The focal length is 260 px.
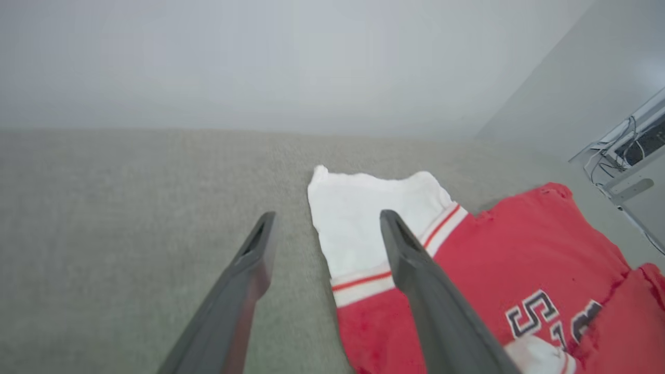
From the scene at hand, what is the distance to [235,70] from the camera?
366 millimetres

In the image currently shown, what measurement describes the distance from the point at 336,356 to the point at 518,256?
0.235 meters

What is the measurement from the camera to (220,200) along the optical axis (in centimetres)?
24.4

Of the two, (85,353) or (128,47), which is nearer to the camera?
(85,353)

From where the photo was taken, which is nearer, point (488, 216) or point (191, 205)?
point (191, 205)

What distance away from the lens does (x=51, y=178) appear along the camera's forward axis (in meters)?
0.223

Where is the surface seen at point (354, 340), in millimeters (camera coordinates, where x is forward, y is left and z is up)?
(182, -17, -118)

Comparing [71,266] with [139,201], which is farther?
[139,201]

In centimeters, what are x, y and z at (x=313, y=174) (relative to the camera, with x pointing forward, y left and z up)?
(29.7, 2.1, 0.2)

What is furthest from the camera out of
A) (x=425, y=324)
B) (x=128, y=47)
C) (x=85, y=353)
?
(x=128, y=47)

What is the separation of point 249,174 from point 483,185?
322 millimetres

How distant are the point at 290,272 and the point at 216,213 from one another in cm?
8.8

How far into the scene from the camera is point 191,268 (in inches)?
7.61

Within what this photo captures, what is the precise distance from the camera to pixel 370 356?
0.178 meters

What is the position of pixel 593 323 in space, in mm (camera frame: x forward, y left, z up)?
(238, -259, -147)

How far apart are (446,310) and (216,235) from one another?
199 mm

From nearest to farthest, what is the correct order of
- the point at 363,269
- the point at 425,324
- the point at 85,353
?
1. the point at 425,324
2. the point at 85,353
3. the point at 363,269

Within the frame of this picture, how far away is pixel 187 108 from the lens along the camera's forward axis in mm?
388

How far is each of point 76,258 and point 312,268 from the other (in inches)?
6.93

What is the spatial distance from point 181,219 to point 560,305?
0.371m

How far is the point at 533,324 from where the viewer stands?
0.225 m

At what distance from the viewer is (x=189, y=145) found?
0.281 meters

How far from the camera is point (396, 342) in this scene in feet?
0.610
